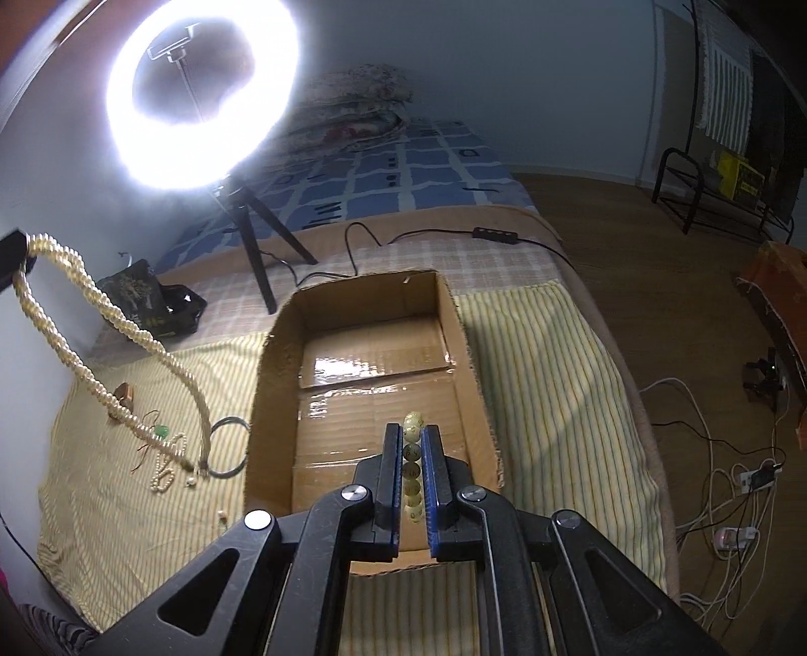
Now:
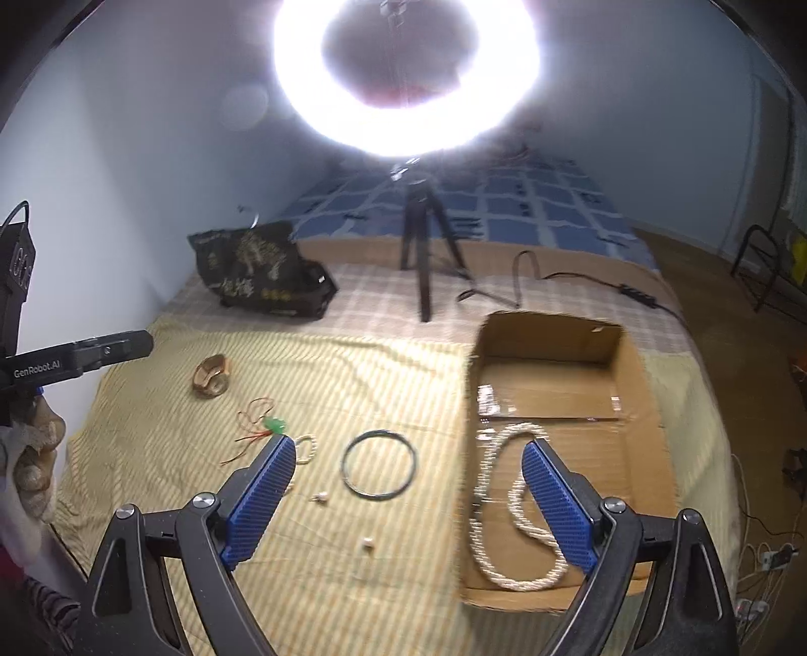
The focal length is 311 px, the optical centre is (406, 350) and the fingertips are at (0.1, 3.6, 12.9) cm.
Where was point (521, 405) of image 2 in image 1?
[344, 370]
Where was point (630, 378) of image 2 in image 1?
[449, 322]
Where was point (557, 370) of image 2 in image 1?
[385, 329]
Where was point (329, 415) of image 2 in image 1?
[195, 413]
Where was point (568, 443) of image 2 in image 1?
[394, 401]
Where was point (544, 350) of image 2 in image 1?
[364, 313]
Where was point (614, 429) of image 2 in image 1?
[445, 378]
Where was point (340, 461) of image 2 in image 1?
[202, 450]
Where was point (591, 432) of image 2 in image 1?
[419, 386]
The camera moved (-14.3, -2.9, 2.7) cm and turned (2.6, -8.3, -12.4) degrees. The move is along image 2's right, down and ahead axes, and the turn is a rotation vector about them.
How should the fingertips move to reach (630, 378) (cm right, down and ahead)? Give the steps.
Match in image 1: (449, 322)
Lens distortion: too large to triangulate
Depth by eye ≈ 25.7 cm
Right of the camera ≈ 23.0 cm
Down from the camera ≈ 2.9 cm
Offset = (right, down, depth) - fingertips = (23.0, 2.9, 25.7) - (0.1, 3.6, 12.9) = (22.9, -0.7, 12.8) cm
If I closed now, would that point be between the fingertips? no
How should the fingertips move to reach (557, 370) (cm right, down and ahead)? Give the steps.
Match in image 1: (385, 329)
Lens distortion: too large to triangulate
Depth by eye ≈ 31.4 cm
Right of the camera ≈ 16.7 cm
Down from the camera ≈ 2.2 cm
Offset = (right, down, depth) - fingertips = (16.7, 2.2, 31.4) - (0.1, 3.6, 12.9) = (16.6, -1.4, 18.5) cm
If I closed now, would that point be between the fingertips? no
